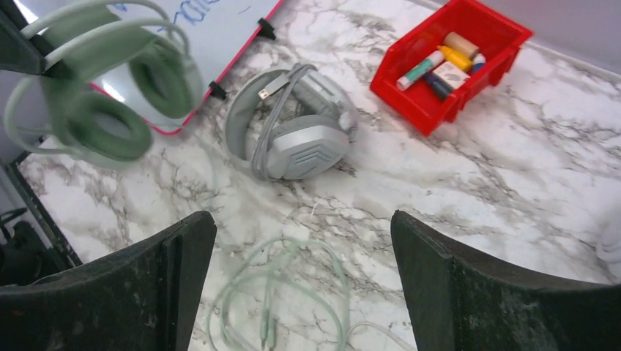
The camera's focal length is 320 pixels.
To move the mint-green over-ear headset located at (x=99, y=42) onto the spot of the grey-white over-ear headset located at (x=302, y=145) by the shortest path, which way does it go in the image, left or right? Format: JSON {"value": "right"}
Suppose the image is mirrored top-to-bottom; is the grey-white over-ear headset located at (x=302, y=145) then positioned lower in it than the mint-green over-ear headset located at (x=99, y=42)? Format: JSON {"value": "no"}
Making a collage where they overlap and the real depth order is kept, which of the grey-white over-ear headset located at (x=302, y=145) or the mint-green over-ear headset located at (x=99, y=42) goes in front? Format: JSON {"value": "the mint-green over-ear headset"}
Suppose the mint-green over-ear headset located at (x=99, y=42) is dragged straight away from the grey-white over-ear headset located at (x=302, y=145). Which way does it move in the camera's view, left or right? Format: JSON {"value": "left"}
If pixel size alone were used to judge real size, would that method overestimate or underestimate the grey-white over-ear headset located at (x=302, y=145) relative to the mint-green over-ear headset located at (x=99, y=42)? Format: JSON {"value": "underestimate"}
